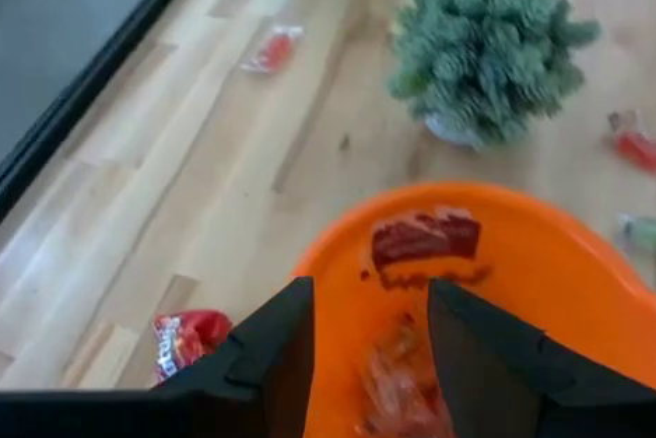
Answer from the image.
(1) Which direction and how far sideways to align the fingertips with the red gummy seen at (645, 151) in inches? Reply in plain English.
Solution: 9.9 in right.
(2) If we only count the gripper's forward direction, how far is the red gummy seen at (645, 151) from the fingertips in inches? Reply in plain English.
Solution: Something like 10.8 in.
